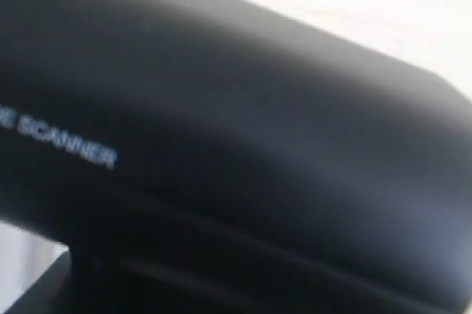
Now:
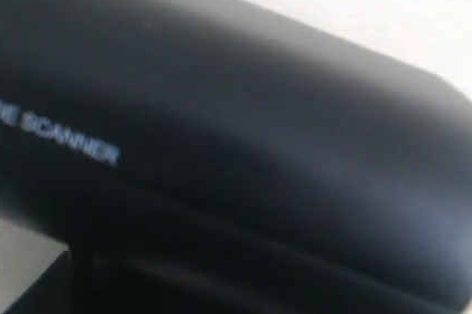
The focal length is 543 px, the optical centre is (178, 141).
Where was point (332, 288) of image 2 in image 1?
on the gripper
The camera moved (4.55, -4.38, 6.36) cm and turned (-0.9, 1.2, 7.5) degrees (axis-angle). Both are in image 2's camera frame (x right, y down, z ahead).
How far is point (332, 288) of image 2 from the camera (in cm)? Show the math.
Match in image 1: it moves with the camera, so can't triangulate
Depth by eye ≈ 6.7 cm
